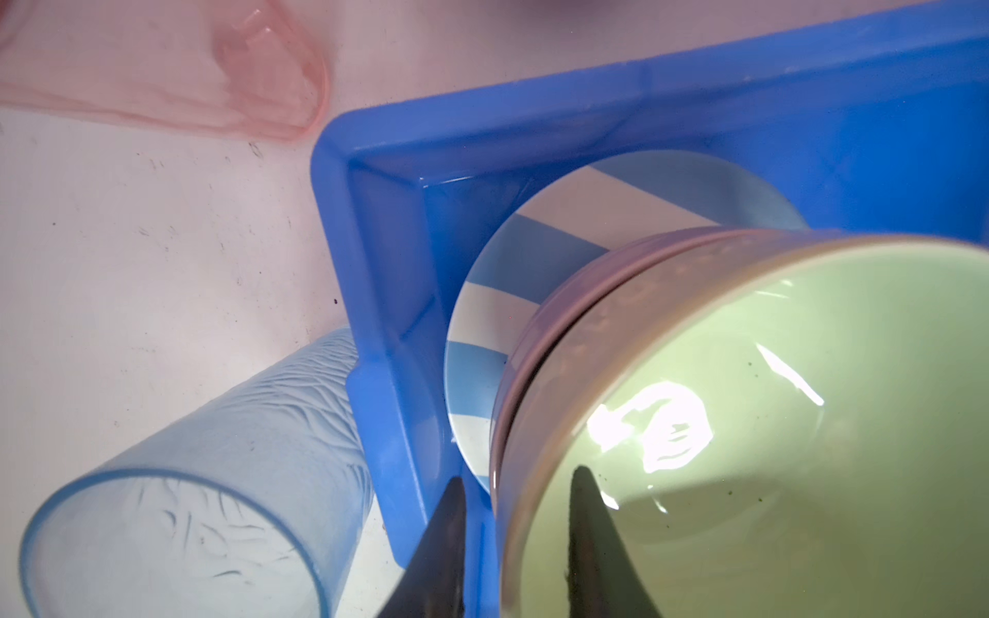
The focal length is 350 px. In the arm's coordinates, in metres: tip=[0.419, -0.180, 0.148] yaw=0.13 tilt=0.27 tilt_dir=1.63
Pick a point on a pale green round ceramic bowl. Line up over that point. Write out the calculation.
Pale green round ceramic bowl: pixel (764, 393)
Going straight down, the gripper lands at: (490, 376)
Gap right in the picture ≈ 0.099 m
Gap up in the picture ≈ 0.013 m (measured in the arm's xy plane; from this camera angle, the point appears below the landing spot)
Picture right, in the arm's axes = (cos(yaw), sin(yaw)) = (cos(0.13), sin(0.13)) = (0.992, 0.130)
Picture up, in the arm's axes = (-sin(yaw), cos(yaw)) = (-0.130, 0.992)
Move = gap right * picture right + gap up * picture up = 0.099 * (0.992, 0.130) + 0.013 * (-0.130, 0.992) = (0.097, 0.026) m
New position = tip + move = (0.419, -0.180) + (0.097, 0.026) = (0.516, -0.154) m
Length of the move = sqrt(0.097^2 + 0.026^2) = 0.100 m
Lined up before moving (within 0.02 m)? 0.100 >= 0.02, so no
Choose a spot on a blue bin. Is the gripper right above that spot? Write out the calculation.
Blue bin: pixel (846, 132)
Going straight down, the gripper lands at: (490, 376)
Gap right in the picture ≈ 0.207 m
Gap up in the picture ≈ 0.119 m
Picture right, in the arm's axes = (cos(yaw), sin(yaw)) = (cos(0.13), sin(0.13)) = (0.992, 0.130)
Picture up, in the arm's axes = (-sin(yaw), cos(yaw)) = (-0.130, 0.992)
Move = gap right * picture right + gap up * picture up = 0.207 * (0.992, 0.130) + 0.119 * (-0.130, 0.992) = (0.190, 0.145) m
New position = tip + move = (0.419, -0.180) + (0.190, 0.145) = (0.609, -0.035) m
Length of the move = sqrt(0.190^2 + 0.145^2) = 0.239 m
Lined up (within 0.02 m)? 0.239 >= 0.02, so no
